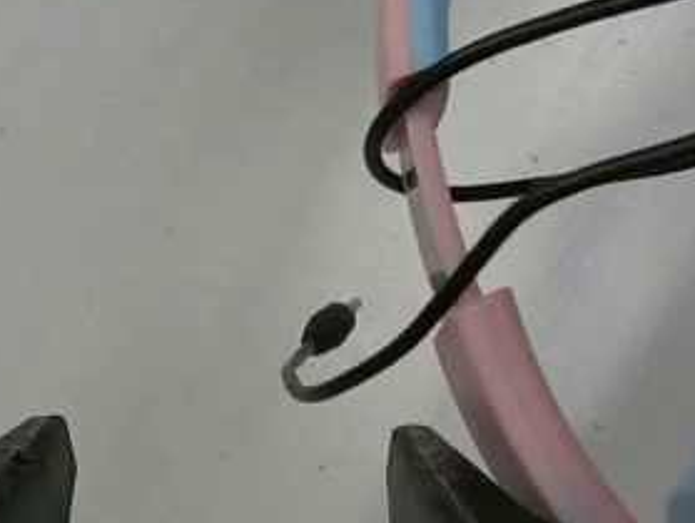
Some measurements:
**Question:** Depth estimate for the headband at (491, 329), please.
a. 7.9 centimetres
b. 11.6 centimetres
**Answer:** b

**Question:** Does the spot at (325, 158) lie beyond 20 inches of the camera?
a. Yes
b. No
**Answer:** b

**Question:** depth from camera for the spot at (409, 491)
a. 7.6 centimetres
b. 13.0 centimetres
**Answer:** b

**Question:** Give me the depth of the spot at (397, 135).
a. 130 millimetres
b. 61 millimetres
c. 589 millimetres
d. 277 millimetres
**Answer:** a

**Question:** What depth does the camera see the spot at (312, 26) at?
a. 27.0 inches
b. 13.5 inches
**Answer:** b

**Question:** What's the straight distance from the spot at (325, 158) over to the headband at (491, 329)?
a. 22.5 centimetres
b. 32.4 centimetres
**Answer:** a

